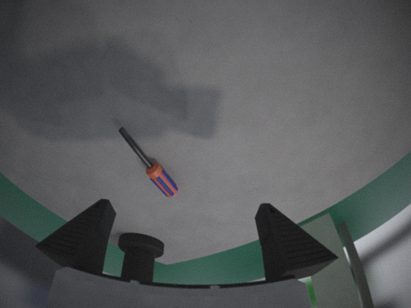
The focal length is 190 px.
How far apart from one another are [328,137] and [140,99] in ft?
0.608

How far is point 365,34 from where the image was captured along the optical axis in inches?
3.66

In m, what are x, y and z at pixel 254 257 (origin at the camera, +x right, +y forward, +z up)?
(0.707, 2.319, -1.479)

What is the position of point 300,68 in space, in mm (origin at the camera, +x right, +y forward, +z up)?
(74, 122, 66)

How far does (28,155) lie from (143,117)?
0.189 metres

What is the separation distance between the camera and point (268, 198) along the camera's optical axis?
0.229 meters

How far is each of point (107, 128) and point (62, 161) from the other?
92 millimetres

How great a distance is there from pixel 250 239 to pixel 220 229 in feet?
0.276

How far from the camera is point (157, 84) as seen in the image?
0.129 m

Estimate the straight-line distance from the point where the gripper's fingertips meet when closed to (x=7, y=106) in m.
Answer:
0.232

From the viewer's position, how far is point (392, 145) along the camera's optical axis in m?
0.176

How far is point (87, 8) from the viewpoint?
0.273ft

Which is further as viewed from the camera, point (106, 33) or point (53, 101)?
point (53, 101)

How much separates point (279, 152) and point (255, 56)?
100mm

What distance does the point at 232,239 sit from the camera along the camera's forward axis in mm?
311

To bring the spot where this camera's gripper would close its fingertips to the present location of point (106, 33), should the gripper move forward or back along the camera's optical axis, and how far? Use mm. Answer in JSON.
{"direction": "back", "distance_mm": 20}

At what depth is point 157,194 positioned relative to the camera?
0.215 meters

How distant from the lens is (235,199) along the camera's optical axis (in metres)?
0.227

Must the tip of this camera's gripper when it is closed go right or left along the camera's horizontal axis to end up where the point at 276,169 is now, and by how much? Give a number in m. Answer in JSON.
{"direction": "right", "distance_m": 0.092}

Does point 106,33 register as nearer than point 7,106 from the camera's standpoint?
Yes

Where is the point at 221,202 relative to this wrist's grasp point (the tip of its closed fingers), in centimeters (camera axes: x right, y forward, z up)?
(3.5, 11.0, -2.3)

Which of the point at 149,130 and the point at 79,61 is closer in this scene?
the point at 79,61

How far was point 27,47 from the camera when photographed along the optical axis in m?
0.089

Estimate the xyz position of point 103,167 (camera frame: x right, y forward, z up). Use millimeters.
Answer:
(-113, 183, -15)

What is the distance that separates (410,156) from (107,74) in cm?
253.4
